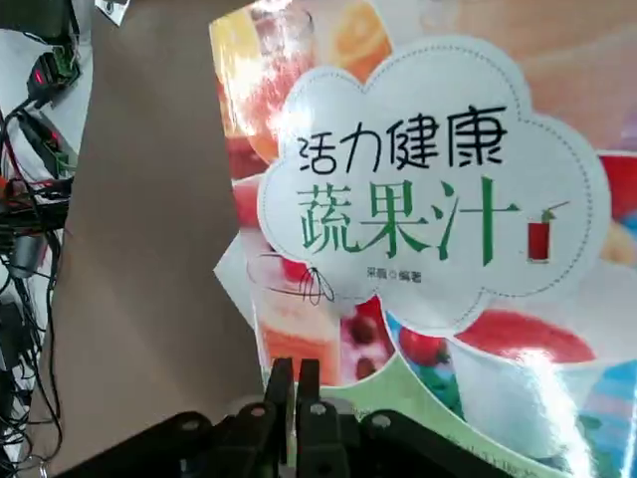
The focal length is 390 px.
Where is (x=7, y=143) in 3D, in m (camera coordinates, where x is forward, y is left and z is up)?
(0.495, 0.404, 0.125)

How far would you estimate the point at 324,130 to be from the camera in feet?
0.502

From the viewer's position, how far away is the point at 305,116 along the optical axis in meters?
0.157

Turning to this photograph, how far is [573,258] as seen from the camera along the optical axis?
11.6cm

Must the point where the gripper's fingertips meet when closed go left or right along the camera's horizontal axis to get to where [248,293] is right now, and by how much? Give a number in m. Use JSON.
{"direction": "left", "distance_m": 0.033}

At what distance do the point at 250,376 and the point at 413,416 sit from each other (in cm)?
19.1

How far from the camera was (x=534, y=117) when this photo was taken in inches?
4.52

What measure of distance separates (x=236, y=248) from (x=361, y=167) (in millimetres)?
104

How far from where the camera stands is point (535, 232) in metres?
0.120

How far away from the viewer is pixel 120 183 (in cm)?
35.8

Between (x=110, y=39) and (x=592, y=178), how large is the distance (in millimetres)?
351

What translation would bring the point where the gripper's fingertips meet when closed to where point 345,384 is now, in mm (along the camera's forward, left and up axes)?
(19, -20, -11)

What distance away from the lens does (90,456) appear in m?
0.584

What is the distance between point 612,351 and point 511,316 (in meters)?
0.029

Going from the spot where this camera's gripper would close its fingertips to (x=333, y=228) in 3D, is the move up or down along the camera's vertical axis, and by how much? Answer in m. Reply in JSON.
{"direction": "up", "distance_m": 0.060}

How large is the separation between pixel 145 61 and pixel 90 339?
1.174ft

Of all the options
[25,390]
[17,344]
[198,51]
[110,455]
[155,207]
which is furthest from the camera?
[25,390]

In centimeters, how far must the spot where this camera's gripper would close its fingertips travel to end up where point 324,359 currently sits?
2.6

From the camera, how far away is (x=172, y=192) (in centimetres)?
31.6

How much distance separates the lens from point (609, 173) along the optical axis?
10.8 cm

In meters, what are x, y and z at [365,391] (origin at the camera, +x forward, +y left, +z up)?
(0.169, -0.020, -0.066)

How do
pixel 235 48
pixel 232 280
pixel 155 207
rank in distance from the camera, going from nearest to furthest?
pixel 235 48 < pixel 232 280 < pixel 155 207

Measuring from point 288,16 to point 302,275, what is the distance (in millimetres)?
107

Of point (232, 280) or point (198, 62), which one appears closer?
point (232, 280)

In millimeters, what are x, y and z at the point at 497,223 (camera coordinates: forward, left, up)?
(125, -58, 6)

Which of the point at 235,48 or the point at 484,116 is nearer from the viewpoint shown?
the point at 484,116
